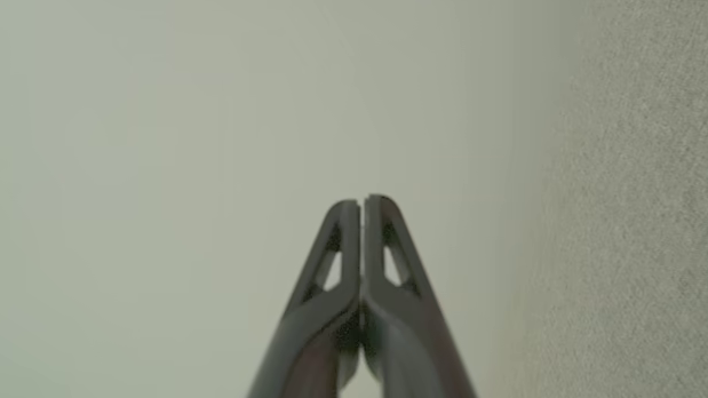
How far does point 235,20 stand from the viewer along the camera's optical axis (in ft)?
2.283

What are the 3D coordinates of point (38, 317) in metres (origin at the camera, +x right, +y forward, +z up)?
(-0.566, 1.018, -0.211)

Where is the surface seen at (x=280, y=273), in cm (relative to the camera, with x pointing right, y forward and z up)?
(-12.3, 94.5, -12.4)

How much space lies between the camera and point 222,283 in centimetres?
96.4

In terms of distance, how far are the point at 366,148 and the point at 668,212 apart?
0.571 m

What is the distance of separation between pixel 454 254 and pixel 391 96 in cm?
29.7

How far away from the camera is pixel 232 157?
2.673 ft

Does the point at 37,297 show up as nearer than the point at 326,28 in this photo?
No

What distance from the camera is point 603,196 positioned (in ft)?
1.034

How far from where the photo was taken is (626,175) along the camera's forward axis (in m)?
0.288

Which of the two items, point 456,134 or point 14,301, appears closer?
point 456,134

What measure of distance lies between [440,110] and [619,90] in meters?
0.462

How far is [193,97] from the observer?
0.759 m

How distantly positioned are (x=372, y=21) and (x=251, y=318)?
22.80 inches

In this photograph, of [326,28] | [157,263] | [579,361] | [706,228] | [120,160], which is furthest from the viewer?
[157,263]

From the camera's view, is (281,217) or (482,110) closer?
(482,110)

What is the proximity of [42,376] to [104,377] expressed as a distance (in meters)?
0.122

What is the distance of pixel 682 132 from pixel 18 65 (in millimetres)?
780

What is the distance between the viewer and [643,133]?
0.892ft

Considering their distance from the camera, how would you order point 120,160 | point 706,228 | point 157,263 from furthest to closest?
1. point 157,263
2. point 120,160
3. point 706,228

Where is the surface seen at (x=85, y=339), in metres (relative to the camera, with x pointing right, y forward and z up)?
(-0.496, 1.051, -0.257)

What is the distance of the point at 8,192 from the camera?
2.818 ft

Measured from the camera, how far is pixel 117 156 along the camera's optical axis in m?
0.815
